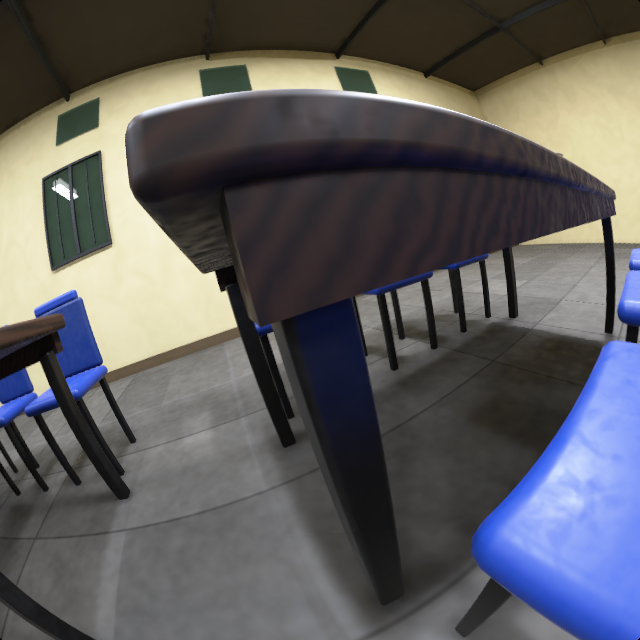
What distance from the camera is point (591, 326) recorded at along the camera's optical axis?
1.068m

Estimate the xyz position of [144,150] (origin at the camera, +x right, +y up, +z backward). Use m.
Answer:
(-0.086, 0.083, -0.095)

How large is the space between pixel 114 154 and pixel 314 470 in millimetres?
3939

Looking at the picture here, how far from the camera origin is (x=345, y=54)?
3168 mm

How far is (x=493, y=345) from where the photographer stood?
4.401ft

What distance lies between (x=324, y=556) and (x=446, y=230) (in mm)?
753

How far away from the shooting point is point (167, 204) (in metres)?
0.121

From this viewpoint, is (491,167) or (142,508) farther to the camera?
(142,508)

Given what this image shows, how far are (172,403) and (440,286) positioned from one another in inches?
122.43

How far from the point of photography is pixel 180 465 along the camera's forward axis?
3.259ft

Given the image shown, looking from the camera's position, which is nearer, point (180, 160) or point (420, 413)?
point (180, 160)

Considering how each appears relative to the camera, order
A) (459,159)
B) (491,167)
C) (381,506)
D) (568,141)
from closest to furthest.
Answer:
(459,159), (491,167), (381,506), (568,141)

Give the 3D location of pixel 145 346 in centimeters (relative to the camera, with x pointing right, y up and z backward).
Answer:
(-210.3, -31.9, -280.2)

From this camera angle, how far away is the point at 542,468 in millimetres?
153

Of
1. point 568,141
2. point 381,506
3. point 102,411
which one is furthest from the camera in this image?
point 568,141

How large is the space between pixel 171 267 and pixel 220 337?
40.79 inches

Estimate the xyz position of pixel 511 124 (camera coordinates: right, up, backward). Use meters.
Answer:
(4.591, 4.687, -4.151)

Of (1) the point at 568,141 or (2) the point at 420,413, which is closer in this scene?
(2) the point at 420,413

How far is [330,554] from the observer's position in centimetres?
51.4

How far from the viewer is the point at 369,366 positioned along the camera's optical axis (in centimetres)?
157.5

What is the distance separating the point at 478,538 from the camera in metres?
0.132

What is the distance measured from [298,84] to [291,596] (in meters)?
4.974

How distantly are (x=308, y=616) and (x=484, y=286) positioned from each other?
2019mm
